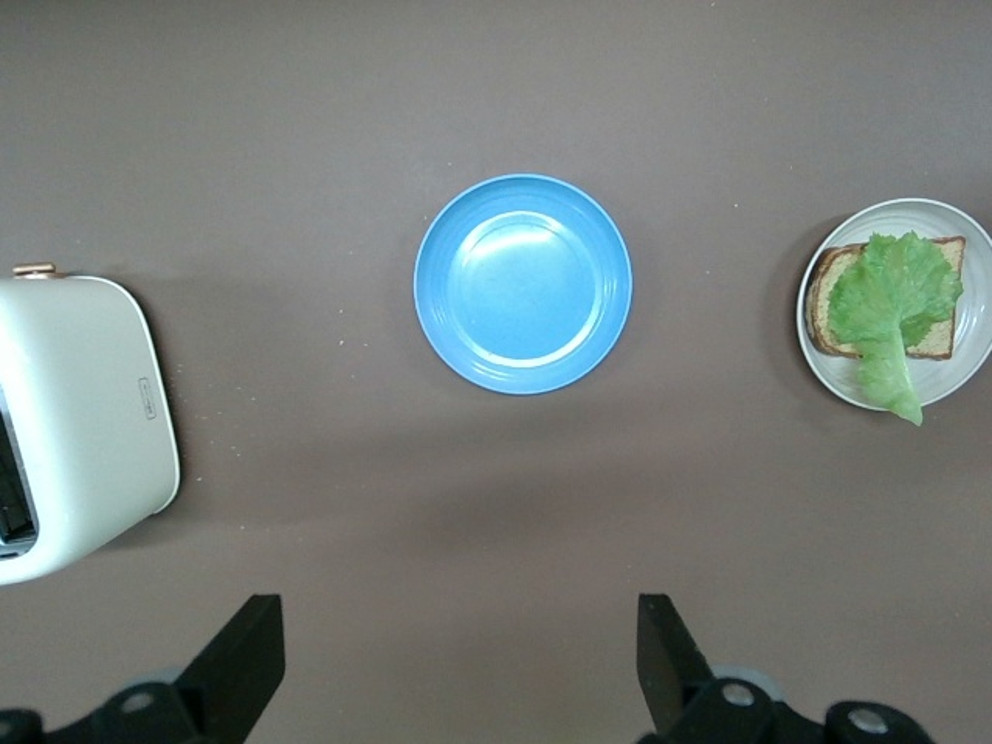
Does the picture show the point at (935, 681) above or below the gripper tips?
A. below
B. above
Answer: A
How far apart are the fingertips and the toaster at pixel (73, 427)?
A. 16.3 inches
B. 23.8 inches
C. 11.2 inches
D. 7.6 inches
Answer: A
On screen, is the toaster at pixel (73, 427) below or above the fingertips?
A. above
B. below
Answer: A
